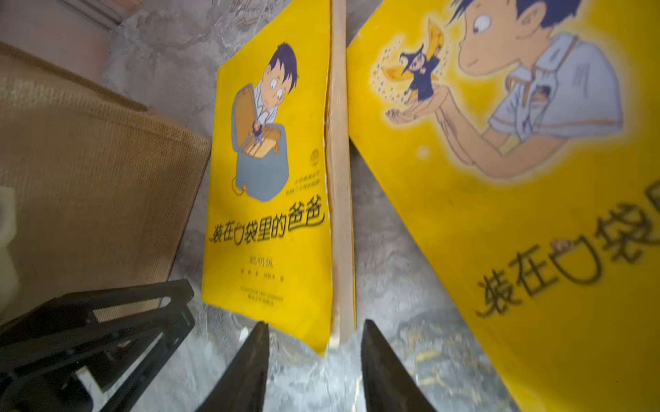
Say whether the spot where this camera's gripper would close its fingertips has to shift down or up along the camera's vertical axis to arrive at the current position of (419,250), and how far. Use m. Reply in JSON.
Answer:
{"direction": "up", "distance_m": 0.025}

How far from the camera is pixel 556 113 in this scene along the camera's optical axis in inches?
3.76

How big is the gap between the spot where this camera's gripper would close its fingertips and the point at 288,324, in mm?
63

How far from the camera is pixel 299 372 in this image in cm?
16.7

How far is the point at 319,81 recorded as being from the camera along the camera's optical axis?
0.151 meters

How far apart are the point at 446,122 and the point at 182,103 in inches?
12.05

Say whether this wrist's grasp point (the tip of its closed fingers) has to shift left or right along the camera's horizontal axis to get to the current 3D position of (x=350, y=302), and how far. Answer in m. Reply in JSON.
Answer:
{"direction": "right", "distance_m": 0.019}

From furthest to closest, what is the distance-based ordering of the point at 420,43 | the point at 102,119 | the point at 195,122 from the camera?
1. the point at 195,122
2. the point at 102,119
3. the point at 420,43

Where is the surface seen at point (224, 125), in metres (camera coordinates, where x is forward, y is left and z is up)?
(0.226, 0.090, 0.071)

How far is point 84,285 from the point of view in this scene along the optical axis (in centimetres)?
20.0

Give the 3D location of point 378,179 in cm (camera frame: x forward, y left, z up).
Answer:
(13.7, -3.6, 1.3)

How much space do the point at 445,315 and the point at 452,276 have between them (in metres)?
0.026

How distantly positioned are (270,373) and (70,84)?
0.259 m

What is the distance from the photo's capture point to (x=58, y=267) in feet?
0.599

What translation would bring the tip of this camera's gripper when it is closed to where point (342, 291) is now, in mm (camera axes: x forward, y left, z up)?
(40, -14, 2)

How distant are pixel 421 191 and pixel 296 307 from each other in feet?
0.330

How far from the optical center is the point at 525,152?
101 millimetres

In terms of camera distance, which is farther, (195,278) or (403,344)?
(195,278)

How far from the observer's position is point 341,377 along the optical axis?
151 millimetres

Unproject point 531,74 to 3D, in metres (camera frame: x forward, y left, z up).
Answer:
(0.101, -0.094, 0.052)

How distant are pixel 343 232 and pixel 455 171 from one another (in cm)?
6.6

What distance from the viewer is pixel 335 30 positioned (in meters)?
0.150

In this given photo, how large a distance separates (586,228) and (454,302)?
0.057 meters

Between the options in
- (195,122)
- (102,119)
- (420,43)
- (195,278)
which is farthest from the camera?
(195,122)

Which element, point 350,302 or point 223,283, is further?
point 223,283

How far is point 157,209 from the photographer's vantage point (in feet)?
0.758

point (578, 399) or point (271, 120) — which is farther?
point (271, 120)
